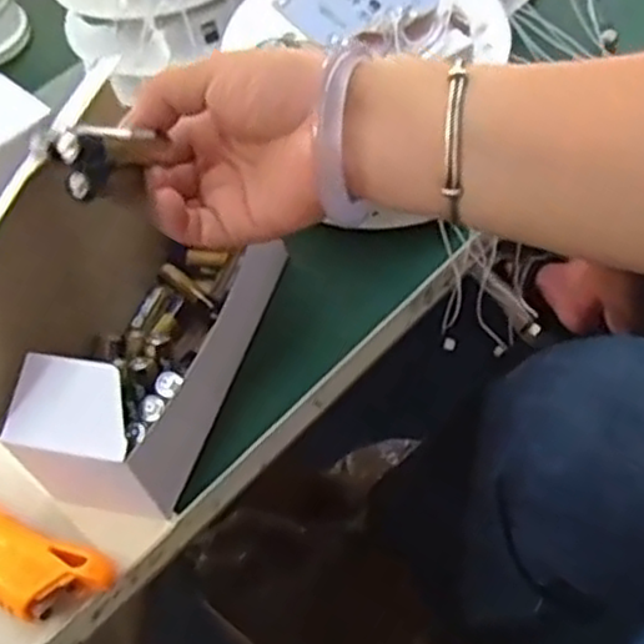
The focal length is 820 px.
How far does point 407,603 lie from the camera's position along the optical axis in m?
0.831

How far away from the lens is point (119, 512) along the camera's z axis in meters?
0.385

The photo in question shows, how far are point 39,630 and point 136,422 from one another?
0.102 meters

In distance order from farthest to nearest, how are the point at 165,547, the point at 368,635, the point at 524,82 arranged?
the point at 368,635 → the point at 165,547 → the point at 524,82

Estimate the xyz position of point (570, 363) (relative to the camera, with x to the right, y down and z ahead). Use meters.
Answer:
(0.144, 0.025, 0.462)

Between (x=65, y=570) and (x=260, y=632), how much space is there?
1.685 ft

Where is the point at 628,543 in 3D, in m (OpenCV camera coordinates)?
(0.171, 0.123, 0.428)

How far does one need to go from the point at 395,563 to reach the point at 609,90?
62.2cm

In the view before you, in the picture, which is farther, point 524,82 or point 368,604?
point 368,604

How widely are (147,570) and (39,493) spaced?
0.066 m

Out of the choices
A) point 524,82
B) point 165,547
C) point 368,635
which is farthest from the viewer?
point 368,635

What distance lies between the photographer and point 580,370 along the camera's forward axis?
456 millimetres

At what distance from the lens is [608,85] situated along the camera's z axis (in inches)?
12.76

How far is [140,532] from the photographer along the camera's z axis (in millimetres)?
376

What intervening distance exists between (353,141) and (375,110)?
0.014m

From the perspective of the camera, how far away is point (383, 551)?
2.768 ft

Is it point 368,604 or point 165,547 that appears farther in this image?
point 368,604

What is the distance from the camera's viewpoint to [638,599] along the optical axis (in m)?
0.448

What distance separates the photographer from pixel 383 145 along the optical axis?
34.1 centimetres

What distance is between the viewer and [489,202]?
1.112 ft

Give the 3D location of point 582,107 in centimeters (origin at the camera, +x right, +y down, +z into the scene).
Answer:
(10.1, -7.9, 32.5)

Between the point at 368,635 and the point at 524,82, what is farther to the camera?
the point at 368,635

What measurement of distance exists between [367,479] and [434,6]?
0.543 meters
